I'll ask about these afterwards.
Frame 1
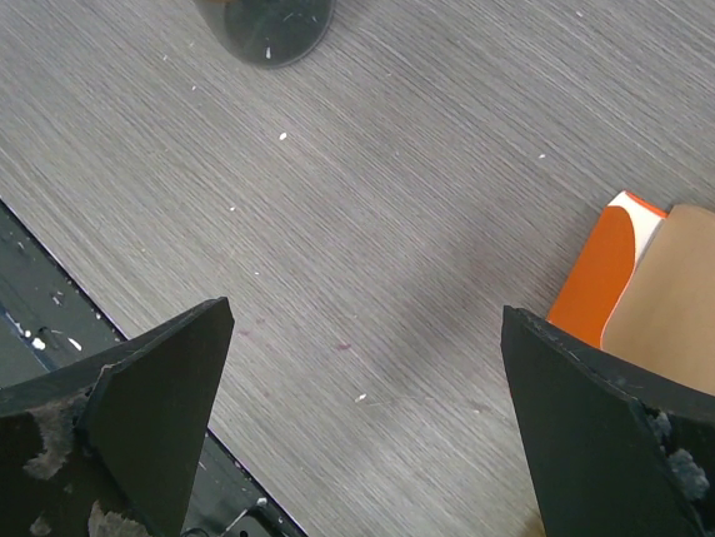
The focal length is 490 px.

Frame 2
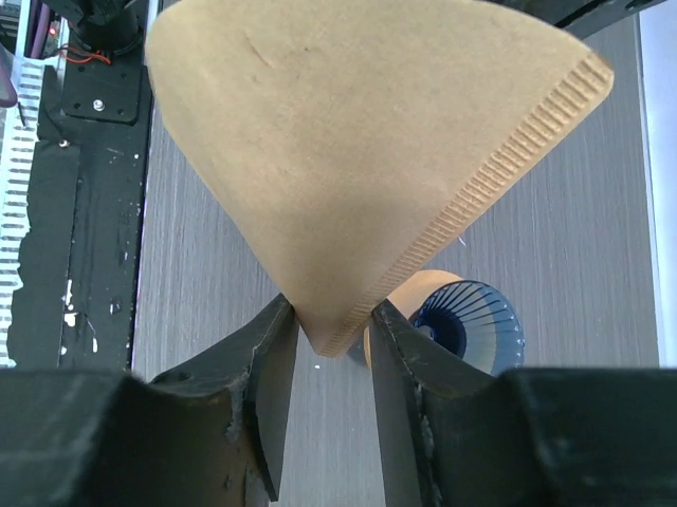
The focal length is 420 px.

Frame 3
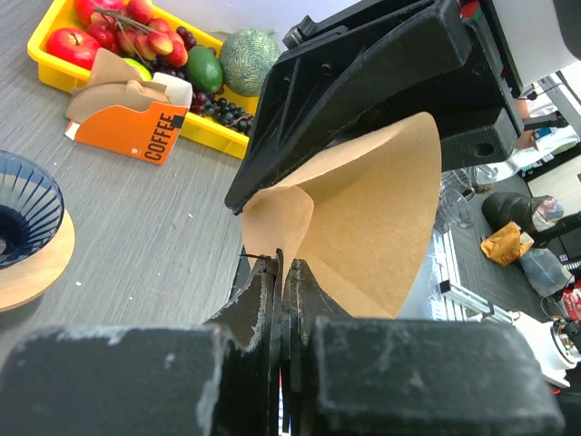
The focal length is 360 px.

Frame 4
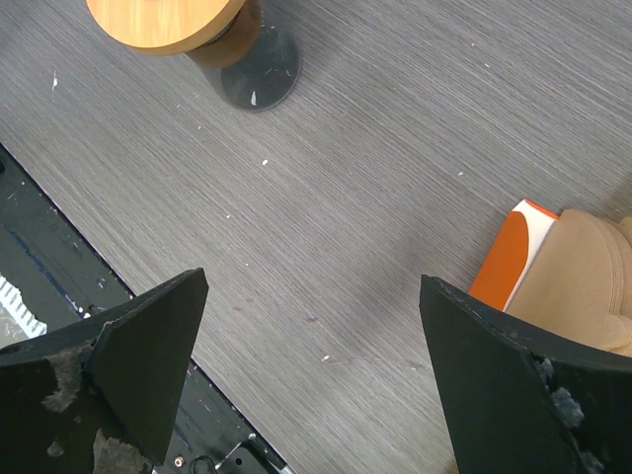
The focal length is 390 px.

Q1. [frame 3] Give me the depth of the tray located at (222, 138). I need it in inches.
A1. 24.5 inches

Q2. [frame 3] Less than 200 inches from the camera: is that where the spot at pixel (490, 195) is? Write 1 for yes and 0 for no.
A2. 1

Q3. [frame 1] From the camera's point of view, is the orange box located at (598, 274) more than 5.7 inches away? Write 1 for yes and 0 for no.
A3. 1

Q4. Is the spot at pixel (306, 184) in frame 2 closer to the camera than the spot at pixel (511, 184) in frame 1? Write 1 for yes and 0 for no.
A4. 1

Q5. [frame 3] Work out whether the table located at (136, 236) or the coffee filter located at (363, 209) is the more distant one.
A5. the table

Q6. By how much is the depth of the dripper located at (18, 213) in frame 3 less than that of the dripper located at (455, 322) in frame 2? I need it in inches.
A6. 2.4 inches

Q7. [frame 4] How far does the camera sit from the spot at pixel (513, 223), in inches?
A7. 11.0 inches

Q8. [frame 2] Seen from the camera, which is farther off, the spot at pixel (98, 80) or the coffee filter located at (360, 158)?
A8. the spot at pixel (98, 80)

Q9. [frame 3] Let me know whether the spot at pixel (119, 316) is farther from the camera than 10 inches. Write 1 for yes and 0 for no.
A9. 1

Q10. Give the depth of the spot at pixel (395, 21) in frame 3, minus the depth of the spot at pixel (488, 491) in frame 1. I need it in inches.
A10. -7.1 inches

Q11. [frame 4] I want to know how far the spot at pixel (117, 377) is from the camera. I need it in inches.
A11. 3.4 inches

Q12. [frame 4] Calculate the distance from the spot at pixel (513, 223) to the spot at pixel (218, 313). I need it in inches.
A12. 10.4 inches

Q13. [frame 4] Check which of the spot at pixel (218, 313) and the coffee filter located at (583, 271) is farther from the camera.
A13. the spot at pixel (218, 313)

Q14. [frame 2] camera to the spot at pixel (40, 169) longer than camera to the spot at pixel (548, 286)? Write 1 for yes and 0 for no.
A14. 0

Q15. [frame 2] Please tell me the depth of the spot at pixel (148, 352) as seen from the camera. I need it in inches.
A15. 16.3 inches

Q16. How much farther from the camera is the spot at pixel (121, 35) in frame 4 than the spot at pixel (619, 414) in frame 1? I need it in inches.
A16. 6.1 inches

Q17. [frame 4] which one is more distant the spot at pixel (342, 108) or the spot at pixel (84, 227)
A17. the spot at pixel (84, 227)

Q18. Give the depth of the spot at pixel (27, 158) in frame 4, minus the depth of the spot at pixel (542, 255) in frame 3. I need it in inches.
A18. -104.1 inches

